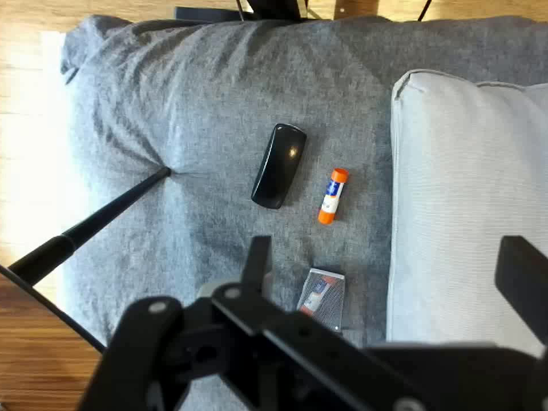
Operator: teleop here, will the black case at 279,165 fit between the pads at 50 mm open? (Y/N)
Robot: N
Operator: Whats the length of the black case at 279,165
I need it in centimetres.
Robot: about 15.9 cm
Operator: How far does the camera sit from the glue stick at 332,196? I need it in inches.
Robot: about 29.6 in
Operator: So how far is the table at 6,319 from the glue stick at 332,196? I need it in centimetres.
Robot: about 51.7 cm
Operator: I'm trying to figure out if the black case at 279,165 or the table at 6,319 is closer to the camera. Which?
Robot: the table
